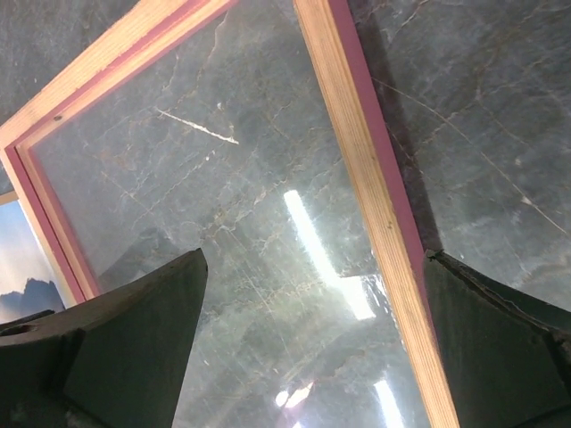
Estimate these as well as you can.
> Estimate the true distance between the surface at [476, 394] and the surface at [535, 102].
Roughly 10.7 cm.
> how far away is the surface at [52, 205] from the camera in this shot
Roughly 36.4 cm.
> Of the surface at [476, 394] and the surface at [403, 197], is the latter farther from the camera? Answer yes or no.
Yes.
